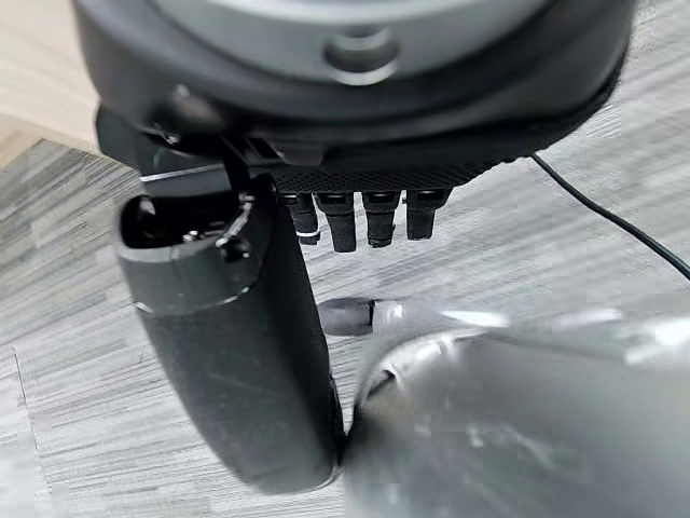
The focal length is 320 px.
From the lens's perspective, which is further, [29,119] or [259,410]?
[29,119]

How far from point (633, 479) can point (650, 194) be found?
1.963ft

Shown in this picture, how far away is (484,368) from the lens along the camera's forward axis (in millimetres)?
132

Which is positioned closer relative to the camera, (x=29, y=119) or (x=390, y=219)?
(x=390, y=219)

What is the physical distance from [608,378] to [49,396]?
1.361 m

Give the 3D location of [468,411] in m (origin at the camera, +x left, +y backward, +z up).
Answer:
(-0.044, -0.114, -0.050)

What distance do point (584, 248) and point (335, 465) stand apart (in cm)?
58.8

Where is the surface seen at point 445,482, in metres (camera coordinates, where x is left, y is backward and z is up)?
(-0.032, -0.101, -0.066)

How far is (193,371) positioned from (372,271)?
0.564 metres

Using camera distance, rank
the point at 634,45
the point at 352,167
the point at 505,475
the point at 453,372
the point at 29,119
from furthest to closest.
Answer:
the point at 634,45 → the point at 29,119 → the point at 453,372 → the point at 505,475 → the point at 352,167

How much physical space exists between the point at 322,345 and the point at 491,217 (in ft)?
1.819

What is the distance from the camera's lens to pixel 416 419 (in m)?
0.111

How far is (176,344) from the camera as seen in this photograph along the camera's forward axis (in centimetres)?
6.2

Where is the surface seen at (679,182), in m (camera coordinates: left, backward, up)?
(-0.516, -0.491, 0.132)

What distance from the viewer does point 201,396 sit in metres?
0.070

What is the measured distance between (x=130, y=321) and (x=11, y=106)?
0.579 meters

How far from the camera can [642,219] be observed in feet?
1.658

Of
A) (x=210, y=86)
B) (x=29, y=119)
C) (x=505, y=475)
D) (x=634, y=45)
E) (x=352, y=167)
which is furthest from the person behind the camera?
(x=634, y=45)

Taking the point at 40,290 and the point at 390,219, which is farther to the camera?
the point at 40,290

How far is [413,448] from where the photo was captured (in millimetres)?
105

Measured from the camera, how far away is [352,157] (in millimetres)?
66

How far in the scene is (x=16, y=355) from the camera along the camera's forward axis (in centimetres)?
104.3

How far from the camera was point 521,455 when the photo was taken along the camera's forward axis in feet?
0.328
